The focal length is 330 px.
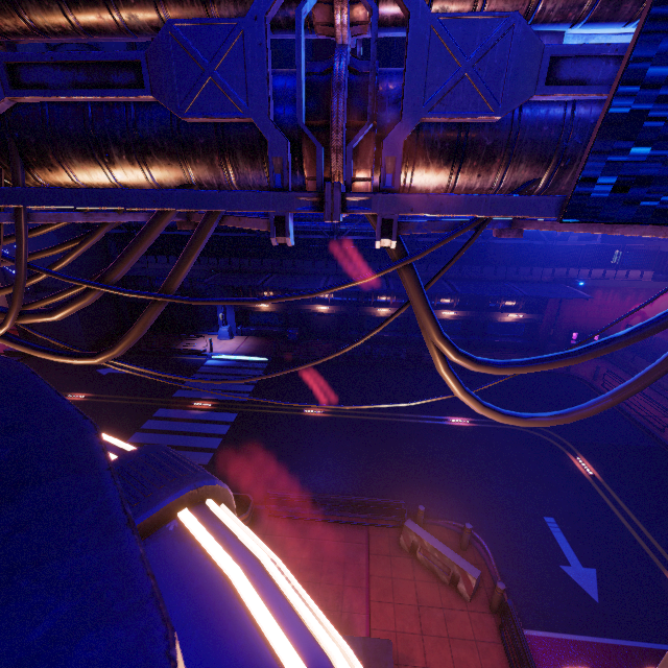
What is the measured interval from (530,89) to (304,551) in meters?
12.8

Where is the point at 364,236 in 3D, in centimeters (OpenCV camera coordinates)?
(219, -694, 2375)

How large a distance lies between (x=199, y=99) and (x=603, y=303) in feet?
101

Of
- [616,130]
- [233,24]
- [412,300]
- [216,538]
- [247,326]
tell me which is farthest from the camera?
[247,326]

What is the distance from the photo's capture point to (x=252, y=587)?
1.31 m

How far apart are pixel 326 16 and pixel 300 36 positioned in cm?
65

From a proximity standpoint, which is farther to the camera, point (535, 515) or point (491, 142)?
point (535, 515)

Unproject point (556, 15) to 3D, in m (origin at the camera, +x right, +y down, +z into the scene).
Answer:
(2.07, -2.96, 3.11)

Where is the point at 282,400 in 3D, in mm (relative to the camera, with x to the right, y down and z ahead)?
(-3094, 3969, 20000)

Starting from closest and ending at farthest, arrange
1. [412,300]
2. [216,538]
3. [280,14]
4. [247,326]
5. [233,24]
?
[216,538] < [233,24] < [280,14] < [412,300] < [247,326]

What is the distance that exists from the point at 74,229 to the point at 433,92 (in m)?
30.0

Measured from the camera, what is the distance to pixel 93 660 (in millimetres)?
570

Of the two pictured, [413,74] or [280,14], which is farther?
[280,14]

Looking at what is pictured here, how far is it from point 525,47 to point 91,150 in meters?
4.47

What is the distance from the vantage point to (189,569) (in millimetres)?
1389

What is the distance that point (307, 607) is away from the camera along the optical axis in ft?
4.25

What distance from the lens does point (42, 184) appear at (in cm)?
422

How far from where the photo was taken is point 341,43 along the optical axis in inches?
136

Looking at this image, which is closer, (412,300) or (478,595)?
(412,300)

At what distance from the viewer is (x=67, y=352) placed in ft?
17.6

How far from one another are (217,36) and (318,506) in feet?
45.2

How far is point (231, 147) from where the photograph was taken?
364 cm

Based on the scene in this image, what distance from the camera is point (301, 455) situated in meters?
15.7
